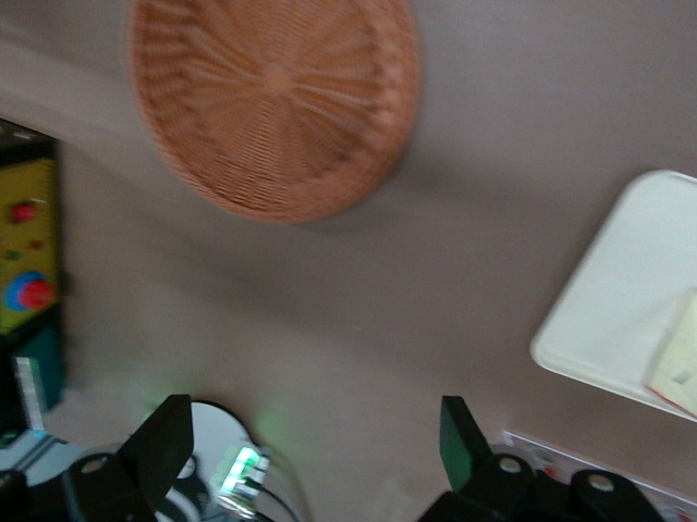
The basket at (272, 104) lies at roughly 46.1 centimeters from the camera.
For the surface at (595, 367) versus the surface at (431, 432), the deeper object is the surface at (431, 432).
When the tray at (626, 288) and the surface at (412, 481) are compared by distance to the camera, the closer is the tray at (626, 288).
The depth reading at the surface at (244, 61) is 44.8 centimeters.
